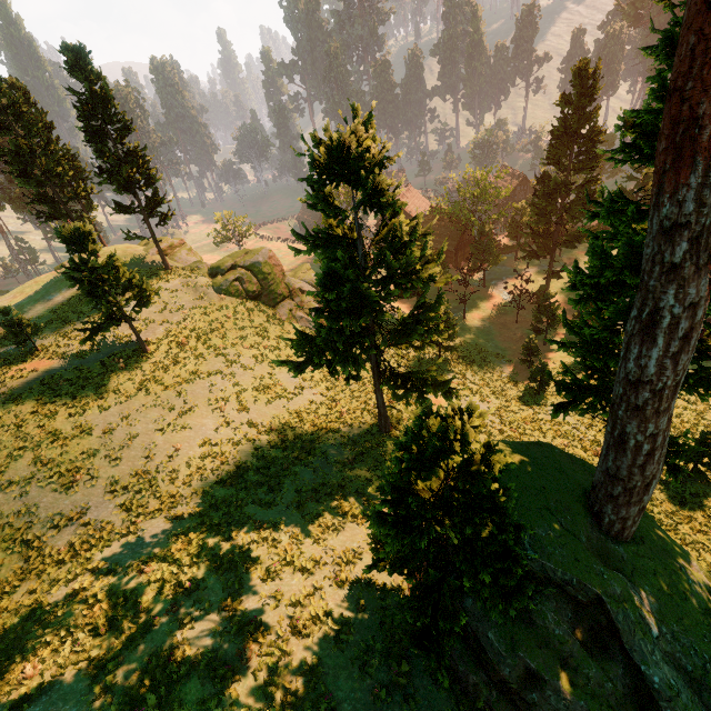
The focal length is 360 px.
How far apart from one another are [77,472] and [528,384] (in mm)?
32771

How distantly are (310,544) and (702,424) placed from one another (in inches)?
1057

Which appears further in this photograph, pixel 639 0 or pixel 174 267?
pixel 639 0

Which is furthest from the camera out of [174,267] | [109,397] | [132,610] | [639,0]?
[639,0]

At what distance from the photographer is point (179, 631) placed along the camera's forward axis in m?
10.2

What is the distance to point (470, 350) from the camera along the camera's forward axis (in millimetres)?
36469

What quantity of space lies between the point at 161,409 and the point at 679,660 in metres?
23.7

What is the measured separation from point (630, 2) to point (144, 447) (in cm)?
10773

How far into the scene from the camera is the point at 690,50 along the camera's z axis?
20.3ft

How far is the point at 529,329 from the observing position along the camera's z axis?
3844 centimetres

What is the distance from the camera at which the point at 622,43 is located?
7881 cm

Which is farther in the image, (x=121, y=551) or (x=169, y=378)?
(x=169, y=378)

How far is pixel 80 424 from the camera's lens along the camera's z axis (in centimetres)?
1889

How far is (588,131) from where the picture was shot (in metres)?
34.3

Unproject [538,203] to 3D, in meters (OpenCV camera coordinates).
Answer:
(20.21, -16.77, 39.31)

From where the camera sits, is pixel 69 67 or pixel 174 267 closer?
pixel 69 67

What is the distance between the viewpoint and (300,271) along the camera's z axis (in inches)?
1902

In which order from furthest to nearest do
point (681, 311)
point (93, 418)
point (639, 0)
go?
1. point (639, 0)
2. point (93, 418)
3. point (681, 311)

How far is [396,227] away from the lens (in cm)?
1616

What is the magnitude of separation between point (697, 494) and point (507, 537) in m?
19.0

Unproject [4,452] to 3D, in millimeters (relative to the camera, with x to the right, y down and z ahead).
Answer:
(-16946, 4700, 17188)

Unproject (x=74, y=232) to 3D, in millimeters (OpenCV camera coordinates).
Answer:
(-15387, -6734, 19500)

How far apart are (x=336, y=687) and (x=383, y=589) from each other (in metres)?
3.33
